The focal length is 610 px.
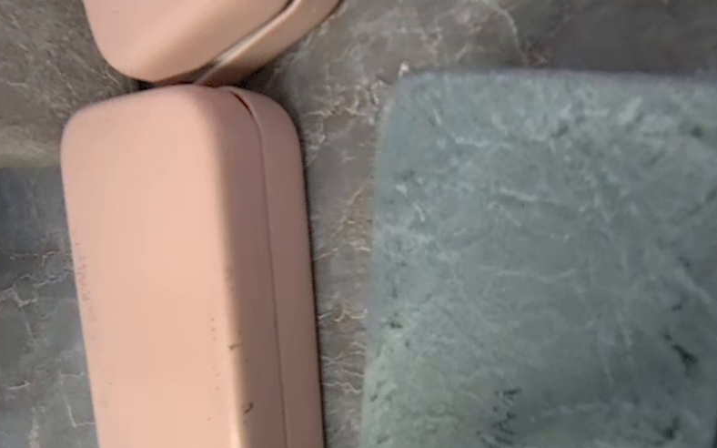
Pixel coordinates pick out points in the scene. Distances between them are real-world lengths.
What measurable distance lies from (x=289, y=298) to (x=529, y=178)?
0.09 m

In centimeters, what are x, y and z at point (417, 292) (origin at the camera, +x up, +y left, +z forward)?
(-1.2, -1.1, 10.9)

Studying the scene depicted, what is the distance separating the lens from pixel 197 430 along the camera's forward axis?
0.511 feet

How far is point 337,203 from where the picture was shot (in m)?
0.17

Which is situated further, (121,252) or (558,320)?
(121,252)

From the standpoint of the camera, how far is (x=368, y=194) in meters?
0.16

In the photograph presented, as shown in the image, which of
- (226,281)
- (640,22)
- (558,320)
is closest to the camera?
(558,320)

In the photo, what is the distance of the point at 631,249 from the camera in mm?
84

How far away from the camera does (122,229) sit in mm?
168

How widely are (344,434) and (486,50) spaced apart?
0.10 m

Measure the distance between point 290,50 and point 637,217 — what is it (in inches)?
4.49

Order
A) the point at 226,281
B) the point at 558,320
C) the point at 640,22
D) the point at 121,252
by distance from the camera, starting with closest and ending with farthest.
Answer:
the point at 558,320
the point at 640,22
the point at 226,281
the point at 121,252

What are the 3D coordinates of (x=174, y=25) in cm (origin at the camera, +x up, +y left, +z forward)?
(4.0, 3.9, 15.4)

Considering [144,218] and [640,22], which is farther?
[144,218]

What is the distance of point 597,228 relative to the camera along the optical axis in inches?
3.44

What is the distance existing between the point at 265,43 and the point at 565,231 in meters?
0.10

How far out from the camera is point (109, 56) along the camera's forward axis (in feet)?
0.57

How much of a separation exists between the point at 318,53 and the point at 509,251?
0.09m

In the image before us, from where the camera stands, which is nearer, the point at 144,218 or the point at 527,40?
the point at 527,40

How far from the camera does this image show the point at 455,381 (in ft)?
0.34

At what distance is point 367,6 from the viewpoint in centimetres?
15.7

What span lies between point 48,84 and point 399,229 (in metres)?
0.11

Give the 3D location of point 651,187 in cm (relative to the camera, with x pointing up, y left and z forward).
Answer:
(0.5, -4.2, 8.2)
